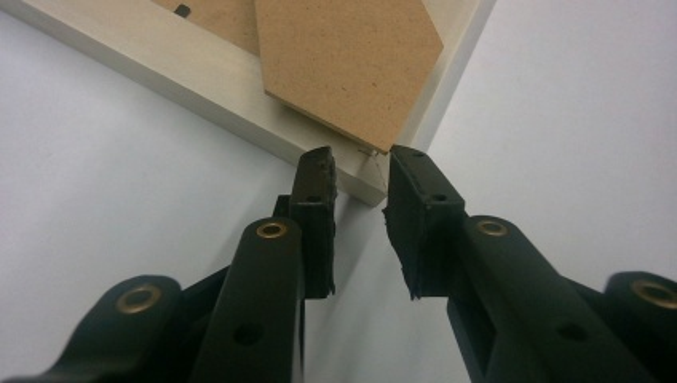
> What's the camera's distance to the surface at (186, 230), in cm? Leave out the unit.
11.7
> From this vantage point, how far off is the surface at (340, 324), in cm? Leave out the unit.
11.5
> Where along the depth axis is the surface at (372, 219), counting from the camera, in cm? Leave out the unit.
12.8
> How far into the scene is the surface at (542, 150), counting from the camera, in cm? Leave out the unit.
14.6
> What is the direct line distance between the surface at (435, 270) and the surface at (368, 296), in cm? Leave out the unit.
4.3
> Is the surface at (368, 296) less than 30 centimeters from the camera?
yes
